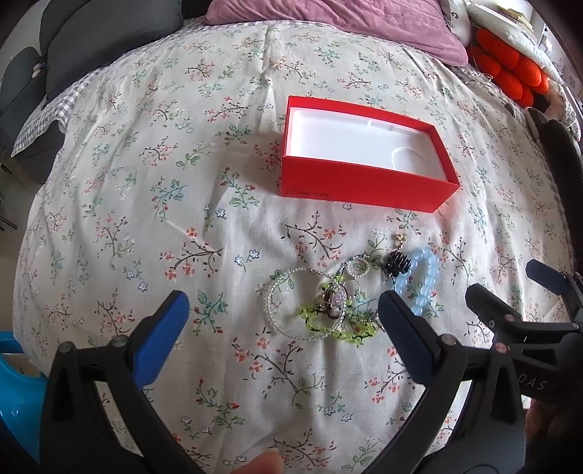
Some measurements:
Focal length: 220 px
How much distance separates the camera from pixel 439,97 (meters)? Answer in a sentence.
The distance between the lens and pixel 439,97 is 0.299 meters.
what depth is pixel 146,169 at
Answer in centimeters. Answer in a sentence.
Along the camera's viewing axis, pixel 146,169 is 22.8 centimeters out.
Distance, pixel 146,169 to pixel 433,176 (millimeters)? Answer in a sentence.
The 3D distance between pixel 146,169 and pixel 433,176 comes to 325 millimeters.
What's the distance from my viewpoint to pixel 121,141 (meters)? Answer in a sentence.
Pixel 121,141 is at a depth of 0.272 meters.
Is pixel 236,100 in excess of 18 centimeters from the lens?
Yes
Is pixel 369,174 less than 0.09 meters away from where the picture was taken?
No
